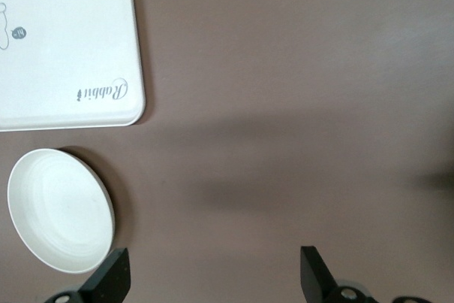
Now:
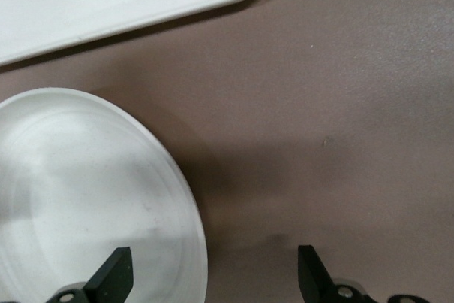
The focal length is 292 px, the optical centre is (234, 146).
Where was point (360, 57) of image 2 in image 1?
[174, 150]
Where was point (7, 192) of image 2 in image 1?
[32, 186]
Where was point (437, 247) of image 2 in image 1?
[201, 227]
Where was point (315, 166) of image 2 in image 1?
[159, 190]
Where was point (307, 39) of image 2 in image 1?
[155, 139]
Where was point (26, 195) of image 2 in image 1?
[41, 188]
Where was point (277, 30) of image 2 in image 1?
[144, 133]
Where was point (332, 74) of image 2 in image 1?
[164, 154]
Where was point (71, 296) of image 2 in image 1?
on the gripper
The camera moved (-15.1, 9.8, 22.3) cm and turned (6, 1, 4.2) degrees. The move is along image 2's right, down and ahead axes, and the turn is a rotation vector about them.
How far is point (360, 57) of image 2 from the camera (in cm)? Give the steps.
Match in image 1: (174, 150)
Lens distortion: small
Without the rotation = (174, 150) rotated by (-6, -1, -4.2) degrees = (170, 185)
Parallax in x = 170 - 360 = -190 px
Pixels from centre = 170 - 234 = -64 px
Depth = (focal length * move right - pixels from centre * move ahead) / parallax = (292 * (-15.1) - (-64) * 22.3) / (-190) = (-4409.2 - (-1427.2)) / (-190) = -2982 / (-190) = 15.7 cm
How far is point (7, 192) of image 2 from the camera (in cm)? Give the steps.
Match in image 1: (32, 186)
Lens distortion: small
Without the rotation = (32, 186) rotated by (-6, -1, -4.2) degrees = (24, 234)
Parallax in y = 234 - 192 = 42 px
Pixels from centre = 234 - 146 = 88 px
Depth = (focal length * move down - pixels from centre * move ahead) / parallax = (292 * 9.8 - 88 * 22.3) / 42 = (2861.6 - 1962.4) / 42 = 899.2 / 42 = 21.4 cm
